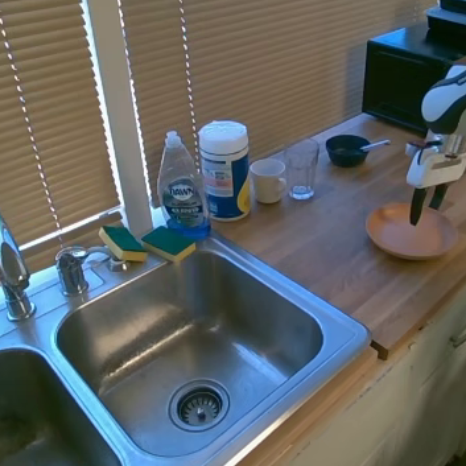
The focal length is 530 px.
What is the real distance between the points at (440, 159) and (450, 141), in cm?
4.1
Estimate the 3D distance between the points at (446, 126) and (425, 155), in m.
0.12
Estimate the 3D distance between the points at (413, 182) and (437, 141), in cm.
10.0
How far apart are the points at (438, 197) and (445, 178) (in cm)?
6.1
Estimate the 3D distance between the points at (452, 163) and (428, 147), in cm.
10.9
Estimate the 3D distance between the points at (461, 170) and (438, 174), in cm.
10.5
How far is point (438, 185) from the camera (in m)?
1.19
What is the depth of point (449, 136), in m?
1.08
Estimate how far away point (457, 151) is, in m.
1.09
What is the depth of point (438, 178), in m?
1.12
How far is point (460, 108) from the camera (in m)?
0.93
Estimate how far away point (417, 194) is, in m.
1.12
